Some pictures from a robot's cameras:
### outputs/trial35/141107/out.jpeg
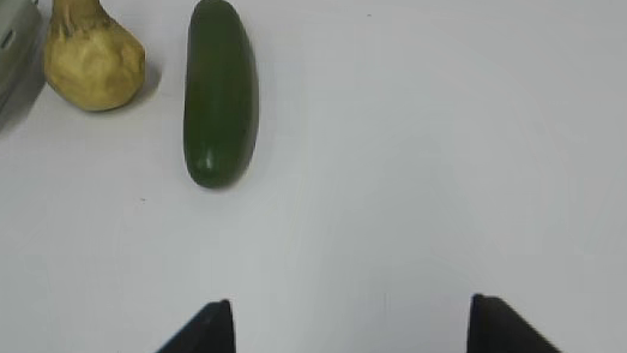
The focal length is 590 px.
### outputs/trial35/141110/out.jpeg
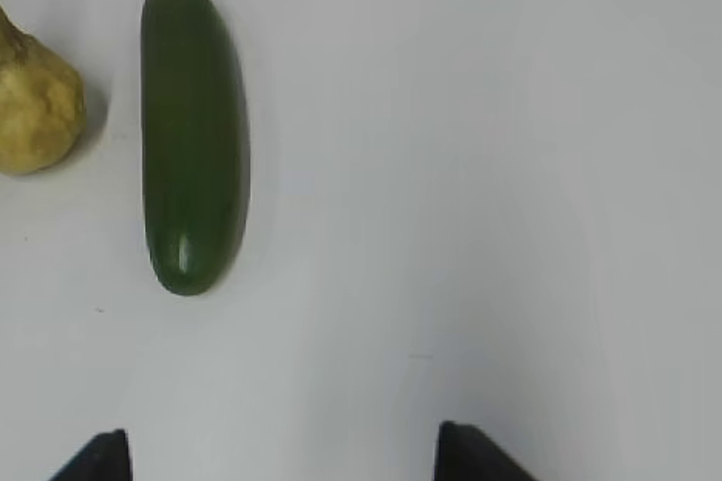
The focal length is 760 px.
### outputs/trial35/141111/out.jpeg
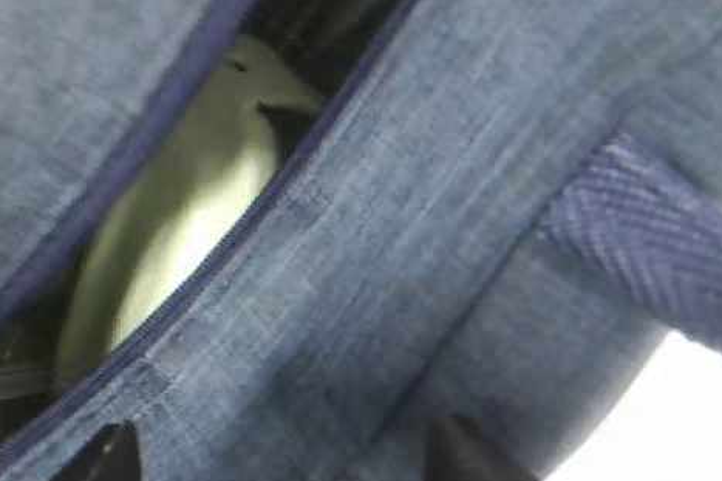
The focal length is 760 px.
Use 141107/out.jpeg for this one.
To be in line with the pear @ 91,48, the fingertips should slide 0.166 metres to the left.
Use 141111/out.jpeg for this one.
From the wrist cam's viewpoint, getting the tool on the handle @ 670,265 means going up.
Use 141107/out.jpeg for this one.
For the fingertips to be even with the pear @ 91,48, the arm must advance 0.308 metres.
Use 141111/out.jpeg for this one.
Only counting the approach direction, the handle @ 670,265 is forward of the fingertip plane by 0.005 metres.
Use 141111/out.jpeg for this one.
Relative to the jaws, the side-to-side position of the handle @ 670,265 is 0.058 metres to the right.
